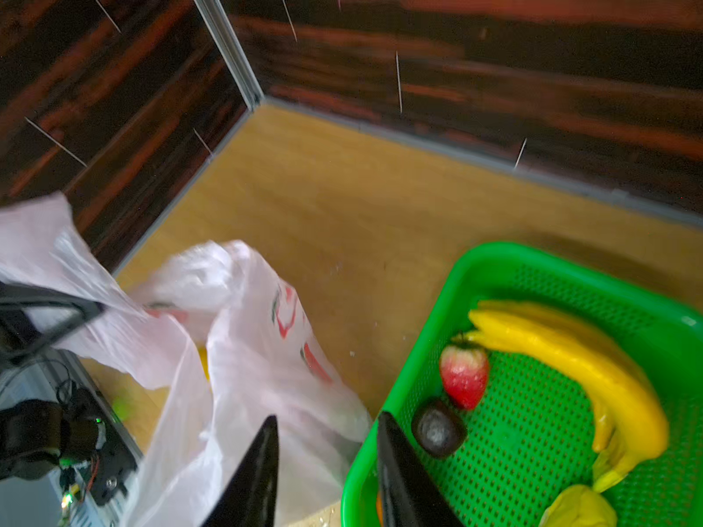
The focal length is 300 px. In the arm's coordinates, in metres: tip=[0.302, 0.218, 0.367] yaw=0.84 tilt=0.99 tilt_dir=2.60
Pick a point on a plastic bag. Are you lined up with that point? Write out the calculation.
Plastic bag: pixel (217, 293)
Where the gripper would land if lowered vertically: (393, 429)
Error right in the picture ≈ -0.130 m
Error up in the picture ≈ 0.102 m
Picture right, in the arm's axes = (cos(yaw), sin(yaw)) = (cos(0.84), sin(0.84)) = (0.667, 0.745)
Picture up, in the arm's axes = (-sin(yaw), cos(yaw)) = (-0.745, 0.667)
Move = error right * picture right + error up * picture up = -0.130 * (0.667, 0.745) + 0.102 * (-0.745, 0.667) = (-0.163, -0.029) m
Target = tip + move = (0.302, 0.218) + (-0.163, -0.029) = (0.139, 0.189) m
Distance to move = sqrt((-0.163)^2 + (-0.029)^2) = 0.166 m
Lined up (within 0.02 m)? 0.166 >= 0.02, so no
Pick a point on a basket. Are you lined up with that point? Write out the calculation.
Basket: pixel (525, 454)
Where the gripper would land if lowered vertically: (393, 429)
Error right in the picture ≈ 0.149 m
Error up in the picture ≈ -0.026 m
Picture right, in the arm's axes = (cos(yaw), sin(yaw)) = (cos(0.84), sin(0.84)) = (0.667, 0.745)
Picture up, in the arm's axes = (-sin(yaw), cos(yaw)) = (-0.745, 0.667)
Move = error right * picture right + error up * picture up = 0.149 * (0.667, 0.745) + (-0.026) * (-0.745, 0.667) = (0.119, 0.094) m
Target = tip + move = (0.302, 0.218) + (0.119, 0.094) = (0.421, 0.312) m
Distance to move = sqrt(0.119^2 + 0.094^2) = 0.152 m
Lined up (within 0.02 m)? 0.152 >= 0.02, so no
